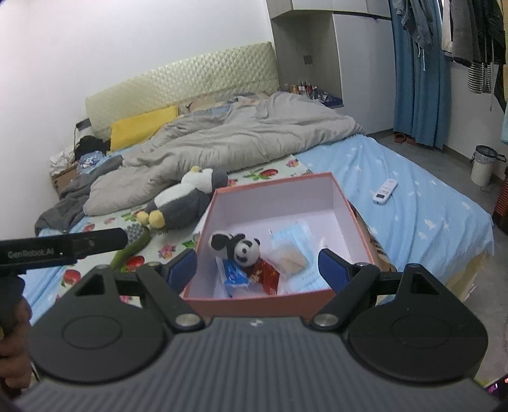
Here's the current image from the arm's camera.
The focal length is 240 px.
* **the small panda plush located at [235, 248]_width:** 5.5 cm
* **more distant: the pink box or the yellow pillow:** the yellow pillow
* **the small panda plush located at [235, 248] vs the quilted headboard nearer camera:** the small panda plush
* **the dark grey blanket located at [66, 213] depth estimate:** 84.7 cm
